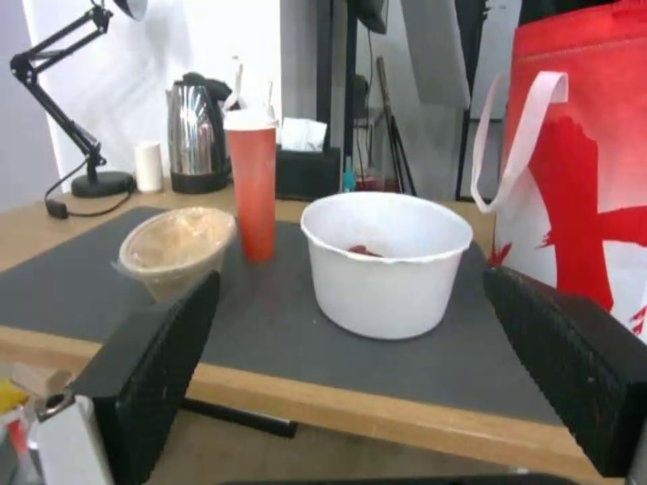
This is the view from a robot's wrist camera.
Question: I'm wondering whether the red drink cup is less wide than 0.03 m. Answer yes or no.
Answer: No.

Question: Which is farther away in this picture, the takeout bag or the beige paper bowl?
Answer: beige paper bowl

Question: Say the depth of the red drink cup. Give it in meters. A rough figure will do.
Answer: 0.53

